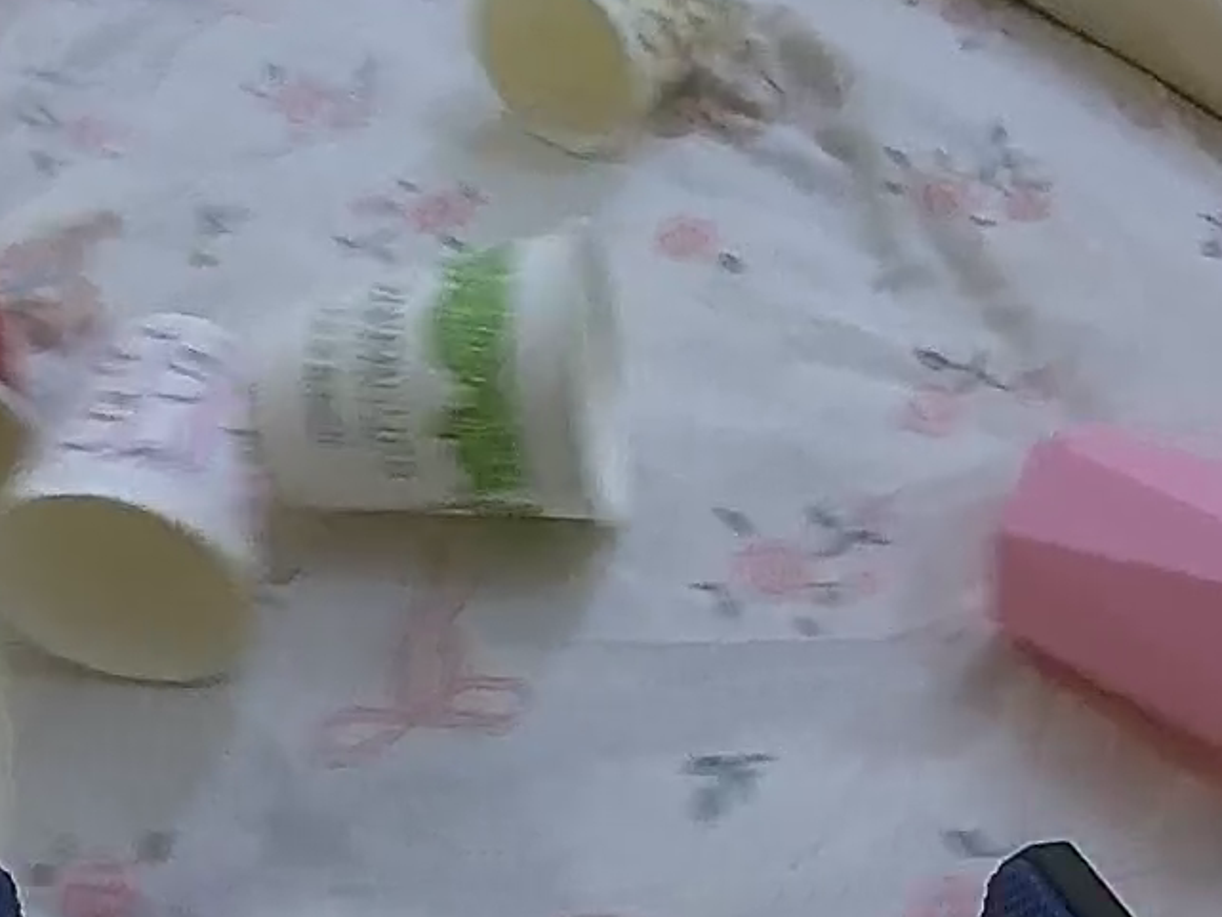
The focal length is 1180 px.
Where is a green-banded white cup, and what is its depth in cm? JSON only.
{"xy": [443, 387], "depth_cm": 25.9}
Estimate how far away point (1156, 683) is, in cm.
23.0
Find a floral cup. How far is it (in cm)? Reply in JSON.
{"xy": [140, 511], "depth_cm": 24.2}
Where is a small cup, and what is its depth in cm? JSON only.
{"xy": [593, 37], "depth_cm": 35.3}
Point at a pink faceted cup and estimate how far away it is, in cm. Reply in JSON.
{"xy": [1207, 599], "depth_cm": 21.0}
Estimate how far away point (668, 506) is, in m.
0.299
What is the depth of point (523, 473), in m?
0.262
